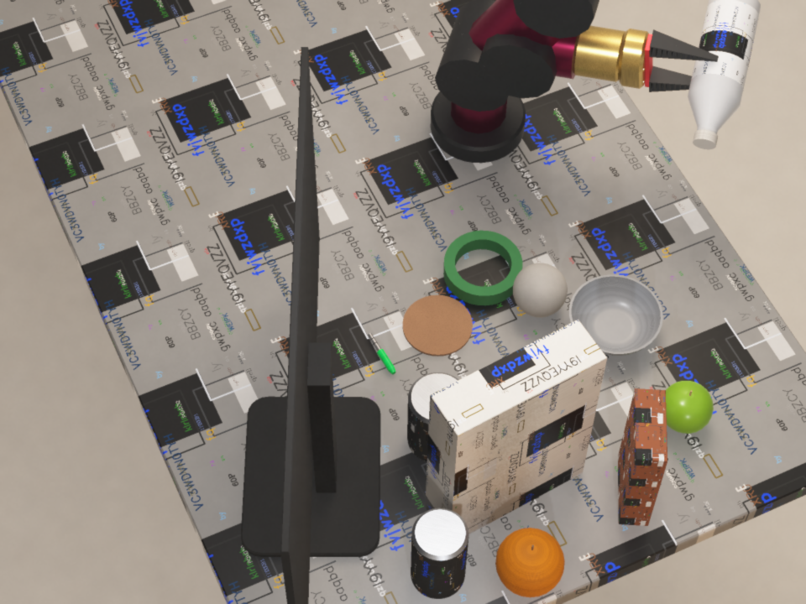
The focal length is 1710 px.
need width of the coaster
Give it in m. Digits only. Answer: 0.1
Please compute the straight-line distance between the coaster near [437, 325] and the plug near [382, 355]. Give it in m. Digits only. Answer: 0.1
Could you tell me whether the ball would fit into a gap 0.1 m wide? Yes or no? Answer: Yes.
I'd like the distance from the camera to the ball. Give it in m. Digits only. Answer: 2.2
